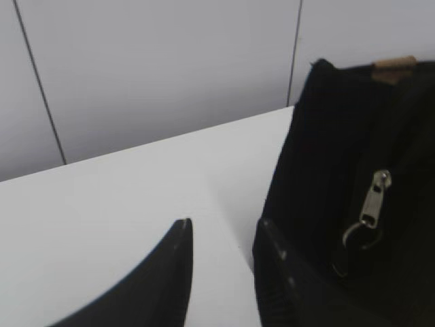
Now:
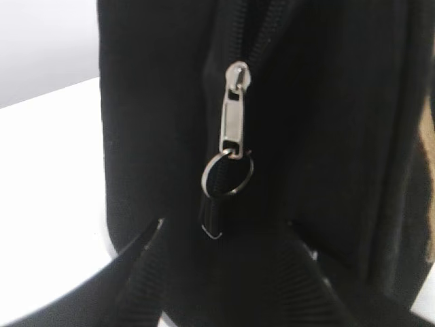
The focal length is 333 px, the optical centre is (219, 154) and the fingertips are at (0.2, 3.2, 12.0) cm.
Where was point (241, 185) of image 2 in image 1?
[370, 245]
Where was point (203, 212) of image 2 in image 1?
[336, 256]
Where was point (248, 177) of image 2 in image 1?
[376, 240]
